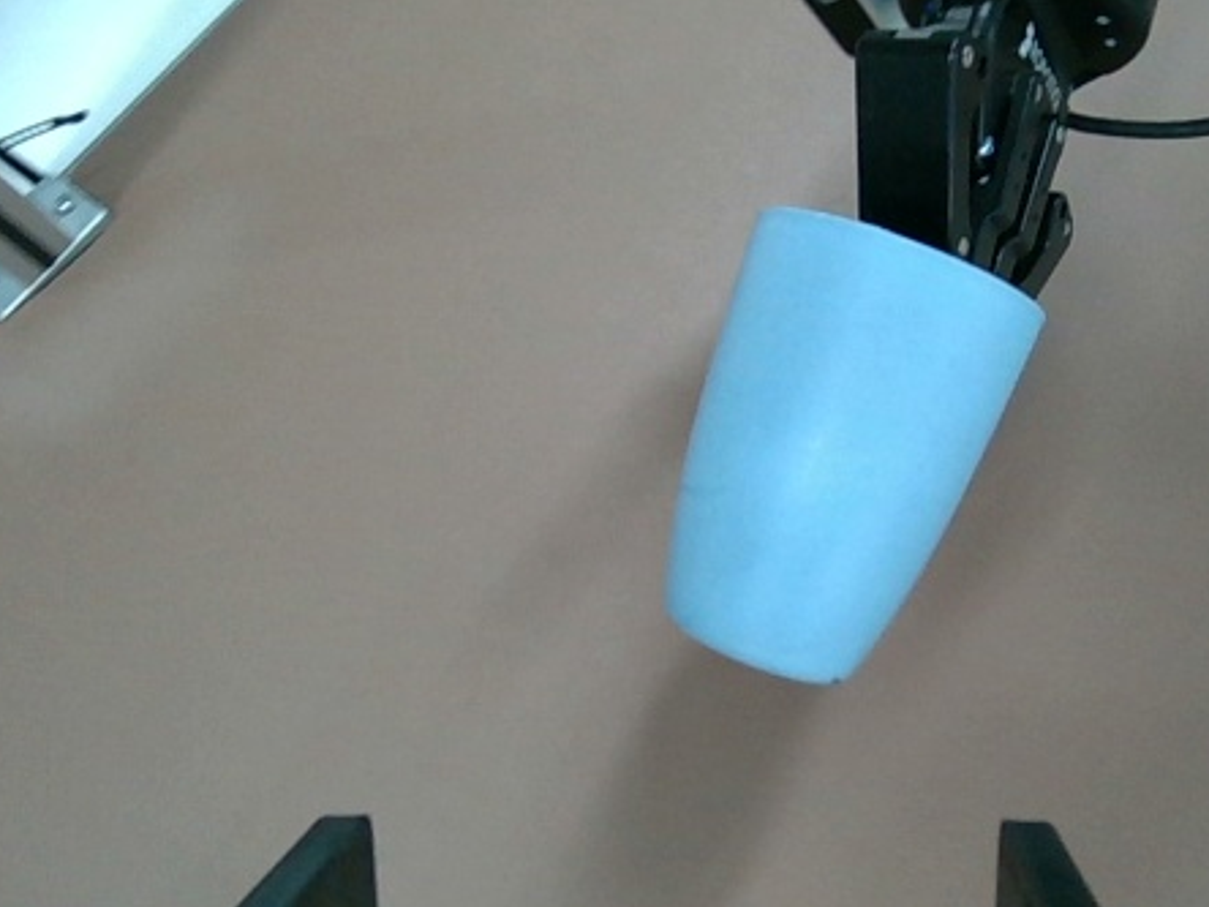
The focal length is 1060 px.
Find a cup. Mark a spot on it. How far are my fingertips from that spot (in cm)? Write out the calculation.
Where the fingertips would meet: pixel (685, 884), depth ≈ 16.4 cm
Cup: pixel (872, 352), depth ≈ 28.3 cm
Ahead = object depth - fingertip depth = 28.3 - 16.4 = 11.9 cm
Right of the fingertips ≈ 4.3 cm
Down from the fingertips ≈ -9.8 cm
Distance = √(ahead² + right² + down²) = √(11.9² + 4.3² + (-9.8)²) = 16.0 cm
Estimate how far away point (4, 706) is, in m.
0.52
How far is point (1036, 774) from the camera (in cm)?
56.6
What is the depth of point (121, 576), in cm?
53.7
